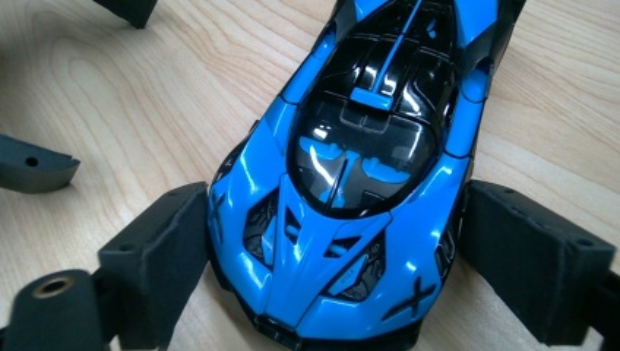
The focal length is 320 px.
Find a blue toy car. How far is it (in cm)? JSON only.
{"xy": [341, 179], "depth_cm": 7.6}
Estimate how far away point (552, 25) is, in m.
0.15
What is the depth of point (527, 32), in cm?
15.1
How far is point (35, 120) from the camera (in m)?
0.14
